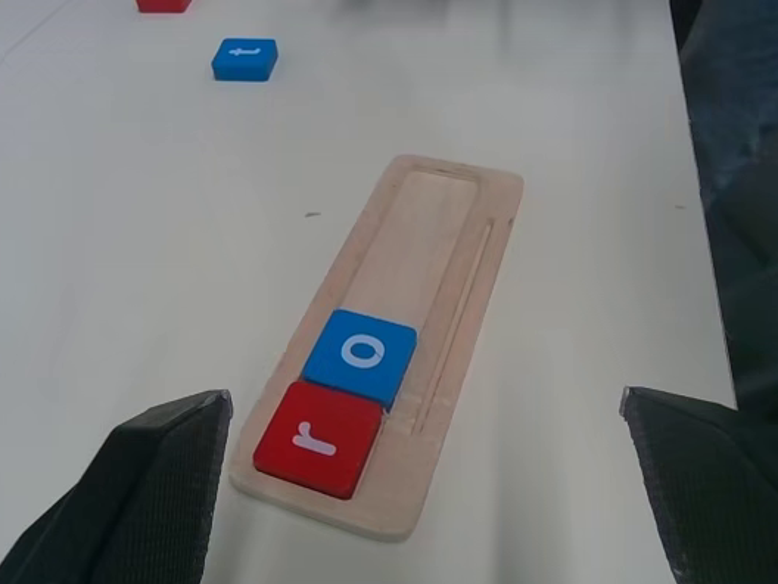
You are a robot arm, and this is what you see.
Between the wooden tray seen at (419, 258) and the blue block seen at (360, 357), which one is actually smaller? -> The blue block
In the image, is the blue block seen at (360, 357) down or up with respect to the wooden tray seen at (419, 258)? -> Down
